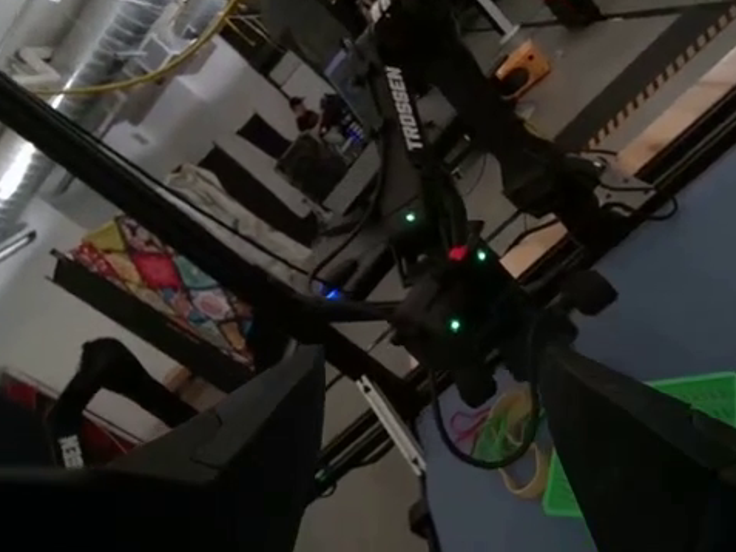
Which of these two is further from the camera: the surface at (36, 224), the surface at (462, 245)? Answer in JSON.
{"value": "surface at (36, 224)"}

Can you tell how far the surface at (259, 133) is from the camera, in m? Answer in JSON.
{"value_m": 5.08}

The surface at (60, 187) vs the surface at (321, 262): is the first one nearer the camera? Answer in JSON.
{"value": false}

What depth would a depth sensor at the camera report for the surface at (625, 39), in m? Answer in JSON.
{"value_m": 3.06}

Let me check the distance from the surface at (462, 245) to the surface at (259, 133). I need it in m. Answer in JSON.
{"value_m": 4.98}

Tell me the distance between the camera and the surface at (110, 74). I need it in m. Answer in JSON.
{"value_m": 4.42}

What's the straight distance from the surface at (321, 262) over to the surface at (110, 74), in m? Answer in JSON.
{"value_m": 4.00}

